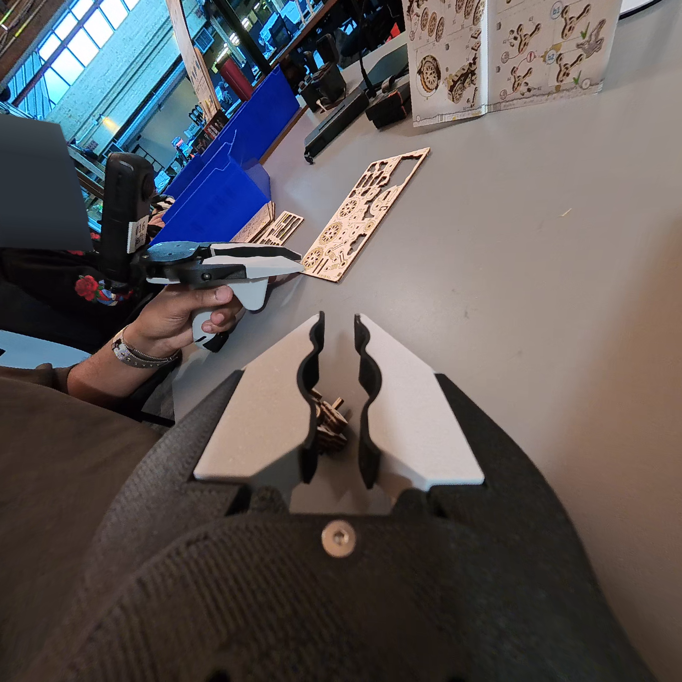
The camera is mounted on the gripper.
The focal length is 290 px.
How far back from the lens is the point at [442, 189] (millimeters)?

244

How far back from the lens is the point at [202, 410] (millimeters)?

79

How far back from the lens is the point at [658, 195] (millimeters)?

138

